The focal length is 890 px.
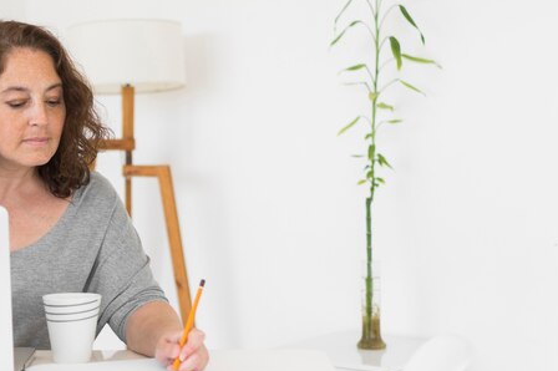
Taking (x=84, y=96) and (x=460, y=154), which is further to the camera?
(x=460, y=154)

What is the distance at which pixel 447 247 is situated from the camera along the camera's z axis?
2.73 metres

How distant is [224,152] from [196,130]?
0.17 m

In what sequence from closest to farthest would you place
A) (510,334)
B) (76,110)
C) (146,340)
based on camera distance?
(146,340) → (76,110) → (510,334)

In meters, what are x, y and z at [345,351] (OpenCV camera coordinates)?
(0.19, 0.48, 2.59)

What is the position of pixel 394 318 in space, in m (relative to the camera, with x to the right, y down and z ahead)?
(0.36, 0.42, 2.83)

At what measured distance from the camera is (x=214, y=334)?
10.9 feet

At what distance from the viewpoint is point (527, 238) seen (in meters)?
2.59

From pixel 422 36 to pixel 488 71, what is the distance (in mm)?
222

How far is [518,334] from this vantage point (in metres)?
2.61

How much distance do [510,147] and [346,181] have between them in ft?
1.85

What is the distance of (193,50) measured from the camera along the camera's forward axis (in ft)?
11.0

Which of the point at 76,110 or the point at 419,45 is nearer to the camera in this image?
the point at 76,110

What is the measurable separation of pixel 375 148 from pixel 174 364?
67.5 inches

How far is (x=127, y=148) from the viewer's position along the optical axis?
10.6ft

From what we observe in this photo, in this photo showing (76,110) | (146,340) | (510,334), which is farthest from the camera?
(510,334)

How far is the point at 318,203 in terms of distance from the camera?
302 cm

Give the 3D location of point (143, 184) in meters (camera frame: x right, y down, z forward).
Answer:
(-0.55, 0.00, 3.60)

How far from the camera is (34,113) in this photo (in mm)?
1669

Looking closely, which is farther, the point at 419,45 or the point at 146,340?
the point at 419,45

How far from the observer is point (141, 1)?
354cm

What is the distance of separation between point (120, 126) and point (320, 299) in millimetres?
1242

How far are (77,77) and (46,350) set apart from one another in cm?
63
